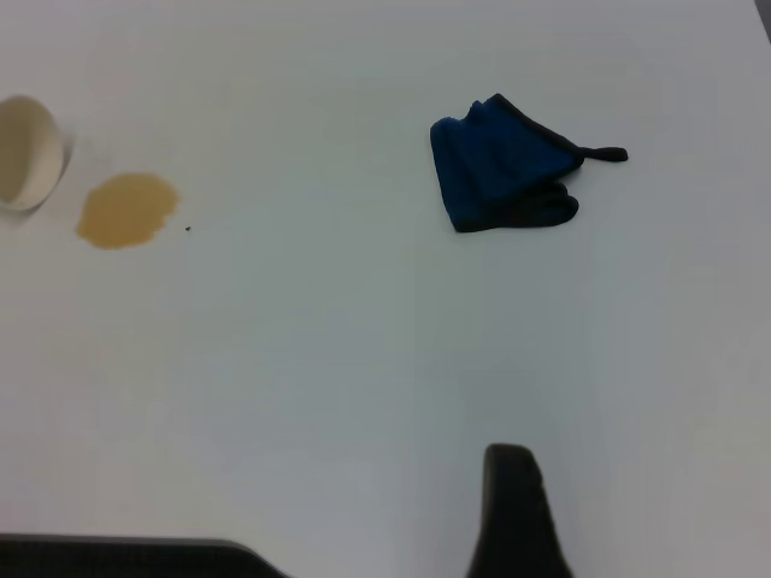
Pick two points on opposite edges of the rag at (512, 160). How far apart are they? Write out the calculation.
Real size ≈ 16.1 cm
Edges: (435, 166), (626, 153)
Size in pixels = √((626 − 435)² + (166 − 153)²) = 191 px
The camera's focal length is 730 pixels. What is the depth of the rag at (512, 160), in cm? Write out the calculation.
Depth = focal length × real size ÷ size in pixels = 730 × 16.1 ÷ 191 = 61.5 cm
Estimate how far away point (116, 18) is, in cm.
75.0
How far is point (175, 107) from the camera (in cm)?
67.6
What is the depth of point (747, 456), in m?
0.476
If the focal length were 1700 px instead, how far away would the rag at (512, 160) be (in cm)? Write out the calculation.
Depth = focal length × real size ÷ size in pixels = 1700 × 16.1 ÷ 191 = 143.3 cm
